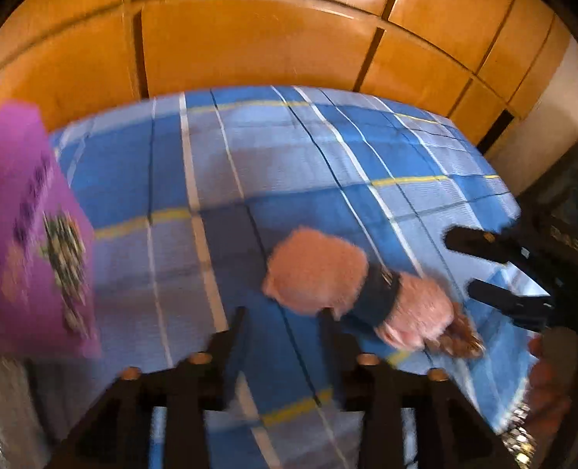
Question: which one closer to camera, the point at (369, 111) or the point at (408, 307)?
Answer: the point at (408, 307)

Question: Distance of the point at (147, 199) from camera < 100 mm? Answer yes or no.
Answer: no

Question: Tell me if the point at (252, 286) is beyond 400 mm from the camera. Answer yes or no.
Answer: no

